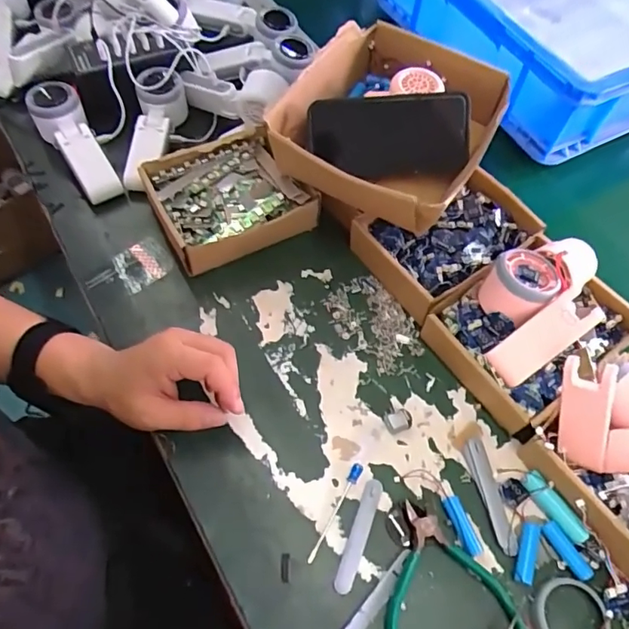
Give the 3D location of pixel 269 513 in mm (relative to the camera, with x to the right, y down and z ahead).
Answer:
(-39, 174, 449)

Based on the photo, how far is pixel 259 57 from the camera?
26.99 inches

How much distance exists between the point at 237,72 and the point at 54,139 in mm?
243

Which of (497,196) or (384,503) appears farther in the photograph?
(497,196)

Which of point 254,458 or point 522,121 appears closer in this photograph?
point 254,458

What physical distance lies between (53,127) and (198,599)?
56.2 centimetres

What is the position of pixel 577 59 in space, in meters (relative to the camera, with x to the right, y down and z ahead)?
(0.439, -0.425, 0.859)

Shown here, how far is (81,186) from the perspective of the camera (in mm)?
613

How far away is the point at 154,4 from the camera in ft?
2.02

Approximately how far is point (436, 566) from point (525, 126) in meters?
0.53

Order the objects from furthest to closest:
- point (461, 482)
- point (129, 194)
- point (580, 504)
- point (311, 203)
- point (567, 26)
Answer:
point (567, 26) → point (129, 194) → point (311, 203) → point (461, 482) → point (580, 504)

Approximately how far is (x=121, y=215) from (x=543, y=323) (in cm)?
47.0

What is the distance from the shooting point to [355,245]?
565mm

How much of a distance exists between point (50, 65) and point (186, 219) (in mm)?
271

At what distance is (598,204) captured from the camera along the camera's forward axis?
0.80 meters

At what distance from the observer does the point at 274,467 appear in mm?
469

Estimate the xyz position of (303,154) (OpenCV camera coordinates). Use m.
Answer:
(-0.011, -0.156, 0.503)

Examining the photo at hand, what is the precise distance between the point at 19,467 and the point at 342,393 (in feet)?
0.91

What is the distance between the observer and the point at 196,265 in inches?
21.78

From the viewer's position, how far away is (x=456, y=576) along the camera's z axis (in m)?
0.43

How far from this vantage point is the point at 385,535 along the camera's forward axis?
0.44m

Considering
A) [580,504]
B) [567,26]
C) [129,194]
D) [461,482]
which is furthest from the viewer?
[567,26]

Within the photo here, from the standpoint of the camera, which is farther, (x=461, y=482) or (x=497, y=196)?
(x=497, y=196)
